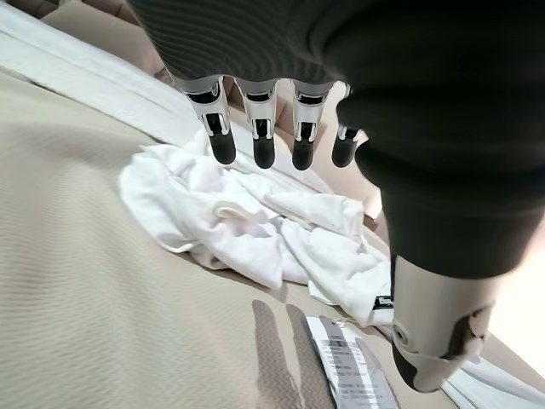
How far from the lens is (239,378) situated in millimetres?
113

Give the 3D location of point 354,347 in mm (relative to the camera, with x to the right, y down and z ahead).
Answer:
(46, 77, 164)

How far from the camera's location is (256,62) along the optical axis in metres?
0.08

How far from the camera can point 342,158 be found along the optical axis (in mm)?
162

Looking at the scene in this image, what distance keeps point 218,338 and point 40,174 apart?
151 mm

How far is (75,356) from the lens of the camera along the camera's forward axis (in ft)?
0.30

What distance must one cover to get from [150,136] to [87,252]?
0.35 m

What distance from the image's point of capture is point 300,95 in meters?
0.13

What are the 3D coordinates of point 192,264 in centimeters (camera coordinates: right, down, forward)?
(-5.3, 2.6, 16.4)

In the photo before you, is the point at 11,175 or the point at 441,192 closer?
the point at 441,192

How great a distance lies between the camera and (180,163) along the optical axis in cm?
21.4

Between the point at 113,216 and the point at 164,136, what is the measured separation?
347 mm

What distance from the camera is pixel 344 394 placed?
0.13 m

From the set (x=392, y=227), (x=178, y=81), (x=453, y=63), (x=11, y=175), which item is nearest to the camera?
(x=453, y=63)

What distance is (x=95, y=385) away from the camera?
0.09m

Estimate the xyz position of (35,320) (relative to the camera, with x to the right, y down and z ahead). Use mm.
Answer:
(-86, 35, 94)

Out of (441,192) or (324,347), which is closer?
(441,192)

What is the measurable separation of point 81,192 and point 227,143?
99mm

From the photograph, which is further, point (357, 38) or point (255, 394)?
point (255, 394)

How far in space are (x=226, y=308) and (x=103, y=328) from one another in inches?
2.22

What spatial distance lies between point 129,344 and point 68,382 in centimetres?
2.0

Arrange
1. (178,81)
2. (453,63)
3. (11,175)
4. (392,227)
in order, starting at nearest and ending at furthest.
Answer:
(453,63) < (392,227) < (178,81) < (11,175)

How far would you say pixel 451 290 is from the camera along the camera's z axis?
0.200ft
